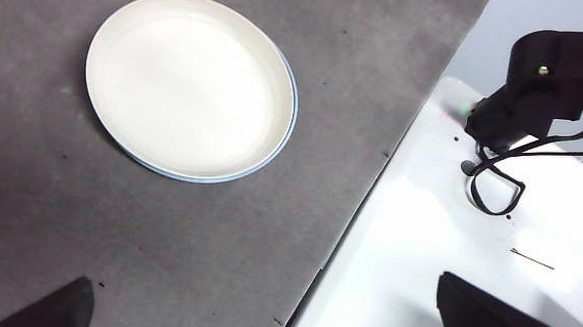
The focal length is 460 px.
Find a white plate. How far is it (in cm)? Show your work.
Pixel: (188, 84)
Edges: (115, 12), (266, 164)
Size in pixels = √((266 - 115)² + (164 - 12)²) = 214 px
Actual size ≈ 21.5 cm
Distance from the camera = focal length × actual size / size in pixels = 460 × 21.5 / 214 = 46.2 cm
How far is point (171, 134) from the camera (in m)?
0.457
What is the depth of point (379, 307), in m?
0.452
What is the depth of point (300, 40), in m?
0.551
